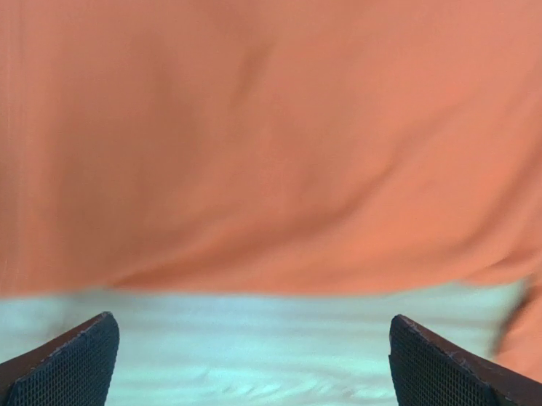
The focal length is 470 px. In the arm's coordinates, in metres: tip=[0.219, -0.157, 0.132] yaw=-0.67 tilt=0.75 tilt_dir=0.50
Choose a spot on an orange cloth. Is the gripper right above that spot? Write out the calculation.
Orange cloth: at (259, 146)
Where the gripper would land: (179, 261)
Error right in the picture ≈ 0.045 m
Error up in the picture ≈ 0.062 m
Picture right, in the arm's axes = (cos(yaw), sin(yaw)) = (cos(-0.67), sin(-0.67)) = (0.784, -0.621)
Picture up, in the arm's axes = (-sin(yaw), cos(yaw)) = (0.621, 0.784)
Move = error right * picture right + error up * picture up = 0.045 * (0.784, -0.621) + 0.062 * (0.621, 0.784) = (0.074, 0.021) m
Target = tip + move = (0.219, -0.157) + (0.074, 0.021) = (0.293, -0.136) m
Length of the move = sqrt(0.074^2 + 0.021^2) = 0.077 m
Lined up (within 0.02 m)? 0.077 >= 0.02, so no
